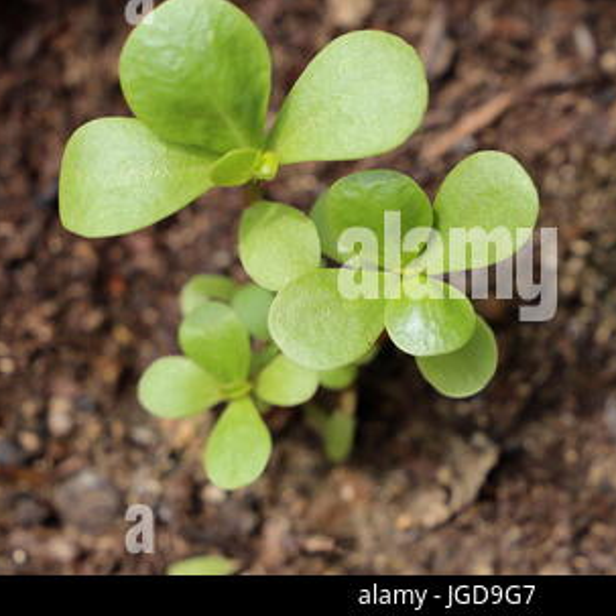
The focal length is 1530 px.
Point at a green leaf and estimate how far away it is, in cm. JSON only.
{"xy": [352, 100], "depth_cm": 17.1}
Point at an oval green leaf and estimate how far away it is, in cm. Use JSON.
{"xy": [198, 74], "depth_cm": 16.9}
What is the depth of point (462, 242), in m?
0.18
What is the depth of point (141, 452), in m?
0.22
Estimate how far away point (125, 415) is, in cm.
22.4
